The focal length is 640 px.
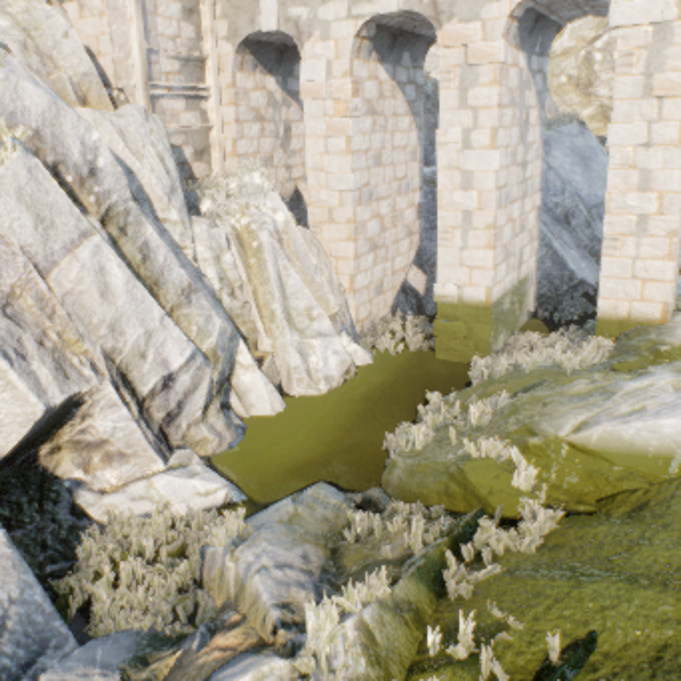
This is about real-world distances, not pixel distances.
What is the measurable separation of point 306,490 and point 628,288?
268 inches

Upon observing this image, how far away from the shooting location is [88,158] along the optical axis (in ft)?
30.0

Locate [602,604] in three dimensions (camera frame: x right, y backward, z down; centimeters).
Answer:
(216, -568, 218)

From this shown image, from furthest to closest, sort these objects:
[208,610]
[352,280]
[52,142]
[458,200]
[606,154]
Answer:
[606,154] > [352,280] > [458,200] > [52,142] > [208,610]

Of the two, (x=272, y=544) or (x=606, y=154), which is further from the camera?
(x=606, y=154)

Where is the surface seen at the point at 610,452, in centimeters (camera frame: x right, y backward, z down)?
(288, -722, 118)

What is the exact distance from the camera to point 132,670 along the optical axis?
6.09m

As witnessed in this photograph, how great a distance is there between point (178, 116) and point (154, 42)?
157 centimetres

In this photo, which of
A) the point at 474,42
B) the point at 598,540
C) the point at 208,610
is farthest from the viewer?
the point at 474,42

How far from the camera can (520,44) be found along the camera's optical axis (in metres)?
12.3

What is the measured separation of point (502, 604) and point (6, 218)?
6.98m

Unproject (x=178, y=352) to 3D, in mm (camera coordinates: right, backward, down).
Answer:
(-2450, -9466, 162)

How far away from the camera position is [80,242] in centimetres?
837

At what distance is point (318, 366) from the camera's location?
40.4 feet

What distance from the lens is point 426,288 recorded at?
1658 centimetres

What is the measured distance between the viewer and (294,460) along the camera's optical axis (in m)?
10.0

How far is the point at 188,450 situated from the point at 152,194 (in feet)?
15.1

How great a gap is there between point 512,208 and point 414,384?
4205 millimetres

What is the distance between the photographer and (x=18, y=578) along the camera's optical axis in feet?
21.3

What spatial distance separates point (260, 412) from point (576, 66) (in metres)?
19.5

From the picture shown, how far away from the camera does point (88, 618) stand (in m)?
7.03

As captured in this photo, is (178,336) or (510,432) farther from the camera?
(178,336)

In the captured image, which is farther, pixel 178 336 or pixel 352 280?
pixel 352 280
